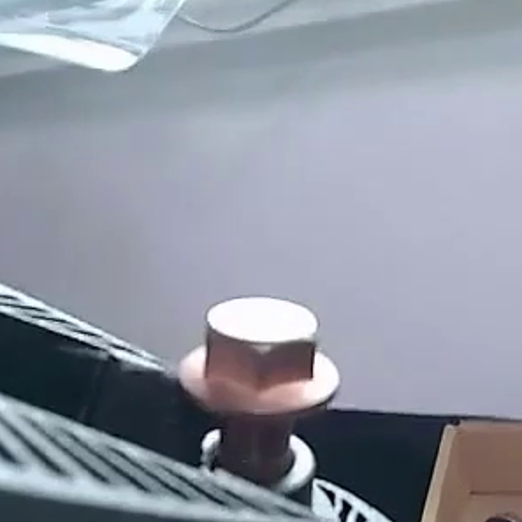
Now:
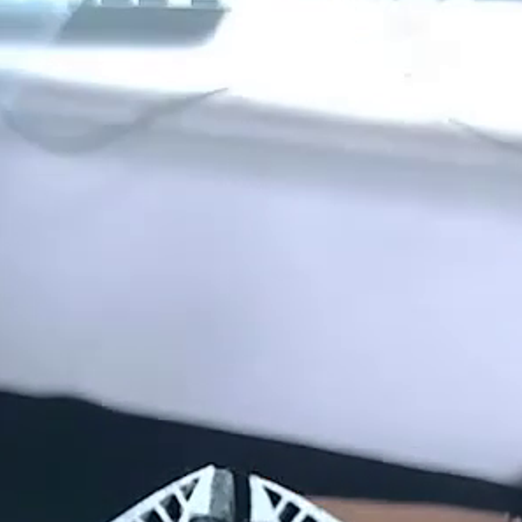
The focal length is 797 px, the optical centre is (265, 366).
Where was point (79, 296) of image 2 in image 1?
[240, 265]
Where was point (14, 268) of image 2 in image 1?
[178, 244]
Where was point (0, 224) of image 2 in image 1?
[166, 196]
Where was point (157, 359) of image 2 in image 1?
[321, 330]
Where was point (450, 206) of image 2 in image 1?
out of view
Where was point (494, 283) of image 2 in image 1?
out of view
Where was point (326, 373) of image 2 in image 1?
[514, 312]
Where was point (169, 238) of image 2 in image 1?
[331, 171]
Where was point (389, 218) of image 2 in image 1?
out of view
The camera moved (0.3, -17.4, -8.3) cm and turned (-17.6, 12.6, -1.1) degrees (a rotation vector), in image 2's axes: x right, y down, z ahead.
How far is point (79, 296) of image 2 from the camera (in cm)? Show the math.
Same point in image 1: (240, 265)
Lens distortion: small
Corrected for the turn = (240, 265) rotated by (17.6, -12.6, 1.1) degrees = (53, -14)
Parallax in y = -14 - 296 = -310 px
Pixels from centre = -14 - 366 = -380 px
Depth = (focal length · move down - pixels from centre · move ahead) / parallax = (797 · (-17.4) - (-380) · (-8.3)) / (-310) = (-13867.8 - 3154) / (-310) = -17021.8 / (-310) = 54.9 cm
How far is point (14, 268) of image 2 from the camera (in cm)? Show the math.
Same point in image 1: (178, 244)
Lens distortion: small
Corrected for the turn = (178, 244) rotated by (17.6, -12.6, 1.1) degrees = (-23, -48)
Parallax in y = -48 - 268 = -316 px
Pixels from centre = -48 - 366 = -414 px
Depth = (focal length · move down - pixels from centre · move ahead) / parallax = (797 · (-17.4) - (-414) · (-8.3)) / (-316) = (-13867.8 - 3436.2) / (-316) = -17304 / (-316) = 54.8 cm
